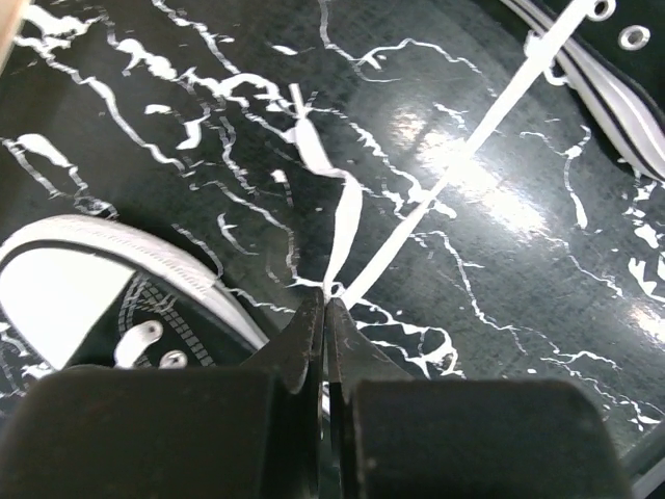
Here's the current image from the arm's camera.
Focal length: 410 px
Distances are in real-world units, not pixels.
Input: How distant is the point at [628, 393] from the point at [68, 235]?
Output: About 303 mm, straight-line.
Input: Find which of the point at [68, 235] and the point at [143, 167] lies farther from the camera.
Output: The point at [143, 167] is more distant.
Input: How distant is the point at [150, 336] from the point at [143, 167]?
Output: Looks like 88 mm.
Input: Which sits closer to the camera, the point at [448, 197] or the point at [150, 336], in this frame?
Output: The point at [150, 336] is nearer.
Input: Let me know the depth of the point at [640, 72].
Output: Around 160 mm.
